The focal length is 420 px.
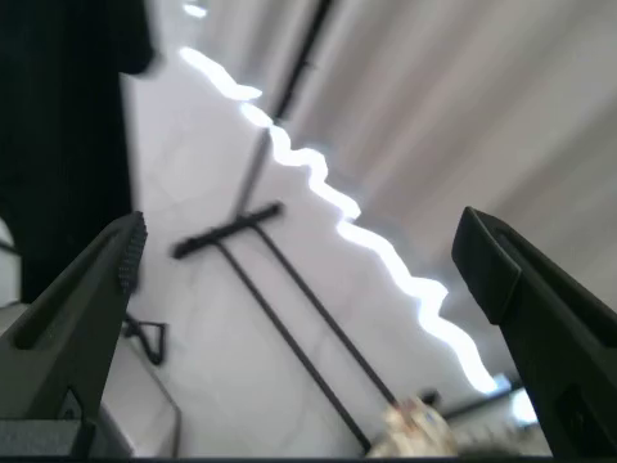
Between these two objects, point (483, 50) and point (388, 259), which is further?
point (388, 259)

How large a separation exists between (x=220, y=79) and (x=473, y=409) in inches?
55.36

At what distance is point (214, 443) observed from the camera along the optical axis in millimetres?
922

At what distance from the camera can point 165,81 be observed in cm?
152.1

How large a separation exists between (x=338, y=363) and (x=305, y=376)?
109 mm

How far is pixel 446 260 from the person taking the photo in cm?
127.3

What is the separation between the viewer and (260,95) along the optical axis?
1598 mm

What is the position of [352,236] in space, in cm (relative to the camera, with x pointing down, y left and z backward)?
(1.4, -14.6, -142.1)

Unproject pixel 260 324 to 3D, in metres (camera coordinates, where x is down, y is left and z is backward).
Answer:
(0.254, 0.133, -1.132)

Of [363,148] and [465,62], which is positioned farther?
[363,148]

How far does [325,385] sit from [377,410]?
0.496ft

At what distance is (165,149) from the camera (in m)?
1.355

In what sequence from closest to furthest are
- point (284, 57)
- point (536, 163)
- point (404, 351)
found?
point (536, 163), point (404, 351), point (284, 57)

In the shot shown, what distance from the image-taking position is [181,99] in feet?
4.923

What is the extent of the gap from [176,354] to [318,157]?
86.6cm

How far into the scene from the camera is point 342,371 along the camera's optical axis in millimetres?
1143

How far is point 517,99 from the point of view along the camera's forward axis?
40.12 inches

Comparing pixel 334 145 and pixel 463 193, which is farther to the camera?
pixel 334 145

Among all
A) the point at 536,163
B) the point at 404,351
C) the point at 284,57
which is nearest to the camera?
the point at 536,163

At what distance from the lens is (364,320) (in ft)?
4.133

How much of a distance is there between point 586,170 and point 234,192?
942 mm

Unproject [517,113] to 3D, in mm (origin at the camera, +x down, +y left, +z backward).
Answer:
(-279, -492, -1027)

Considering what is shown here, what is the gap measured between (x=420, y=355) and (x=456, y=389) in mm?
133
